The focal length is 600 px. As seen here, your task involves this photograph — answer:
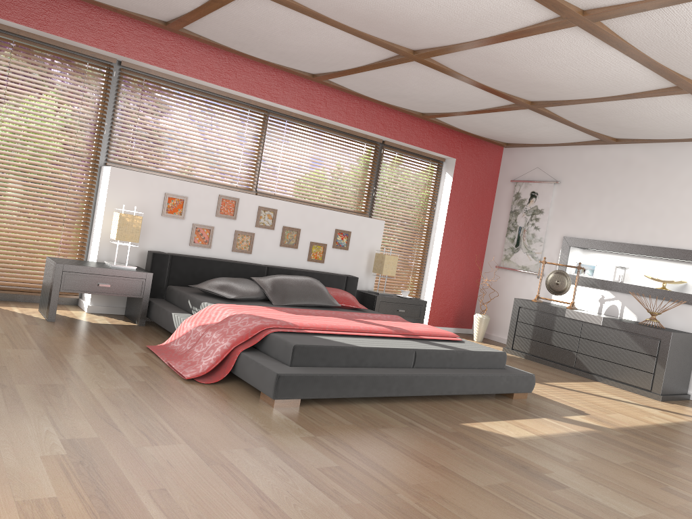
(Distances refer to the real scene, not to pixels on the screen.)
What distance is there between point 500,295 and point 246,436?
17.5ft

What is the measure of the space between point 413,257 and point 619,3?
4355 mm

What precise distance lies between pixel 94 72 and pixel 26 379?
3.01m

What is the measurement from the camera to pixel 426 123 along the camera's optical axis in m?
6.83

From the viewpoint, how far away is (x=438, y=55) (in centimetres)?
435

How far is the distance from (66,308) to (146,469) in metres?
3.17

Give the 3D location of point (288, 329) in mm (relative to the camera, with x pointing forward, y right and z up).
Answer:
(3672, -350, -429)

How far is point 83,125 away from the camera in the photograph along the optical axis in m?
4.92

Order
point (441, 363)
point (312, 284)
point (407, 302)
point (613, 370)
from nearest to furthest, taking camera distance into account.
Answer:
point (441, 363), point (312, 284), point (613, 370), point (407, 302)

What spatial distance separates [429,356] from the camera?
3934mm

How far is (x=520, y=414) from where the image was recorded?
12.7 feet

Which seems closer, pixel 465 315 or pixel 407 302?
pixel 407 302

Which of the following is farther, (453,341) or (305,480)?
(453,341)

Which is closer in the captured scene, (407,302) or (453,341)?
(453,341)

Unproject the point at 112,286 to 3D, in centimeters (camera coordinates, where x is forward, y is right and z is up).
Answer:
(453, -176, -21)

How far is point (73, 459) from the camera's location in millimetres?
2136

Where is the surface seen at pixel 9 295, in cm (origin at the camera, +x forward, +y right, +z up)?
(480, -269, -29)

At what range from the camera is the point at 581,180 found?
669 centimetres

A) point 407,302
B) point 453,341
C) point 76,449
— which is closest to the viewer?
point 76,449

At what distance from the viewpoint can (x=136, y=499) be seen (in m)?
1.92

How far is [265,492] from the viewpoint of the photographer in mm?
2128

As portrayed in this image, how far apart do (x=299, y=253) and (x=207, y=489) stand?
13.0 ft

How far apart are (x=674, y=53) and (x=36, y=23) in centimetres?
441
